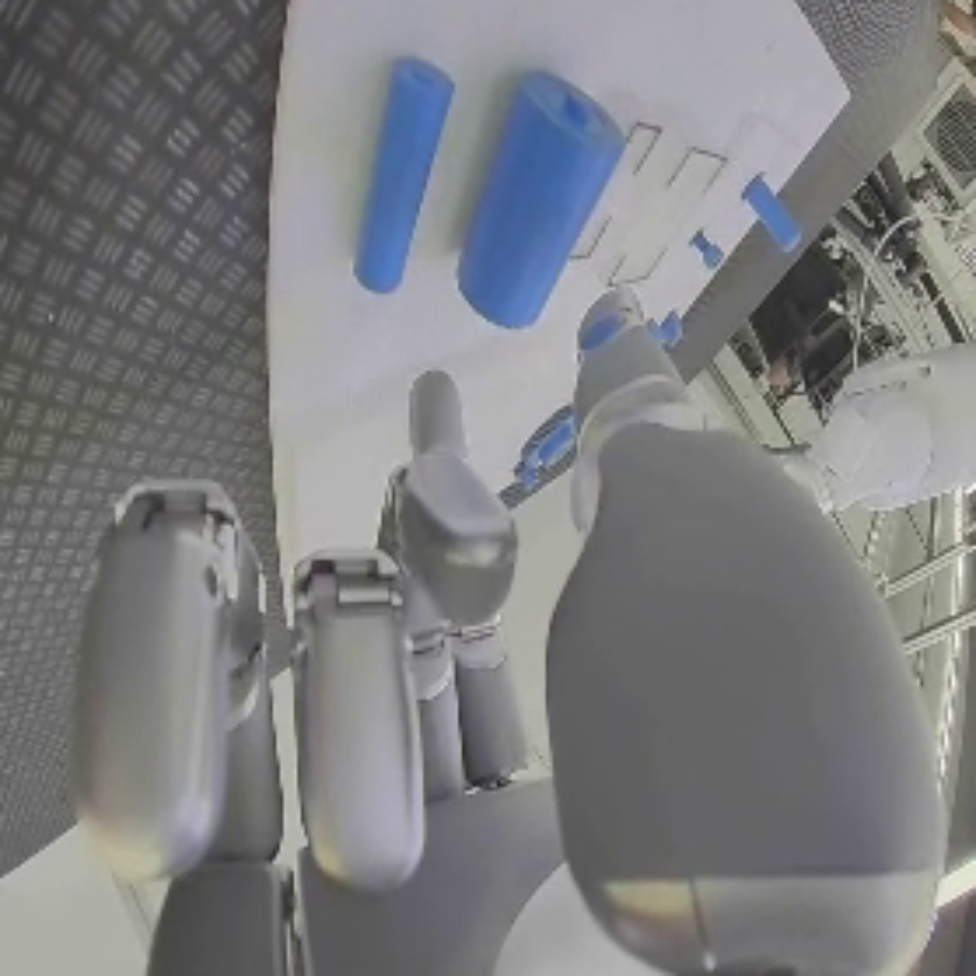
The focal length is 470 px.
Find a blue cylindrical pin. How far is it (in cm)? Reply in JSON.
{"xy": [418, 96], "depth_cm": 8.3}
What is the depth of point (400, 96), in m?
0.08
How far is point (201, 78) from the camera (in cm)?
6.3
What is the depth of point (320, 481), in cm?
20.3
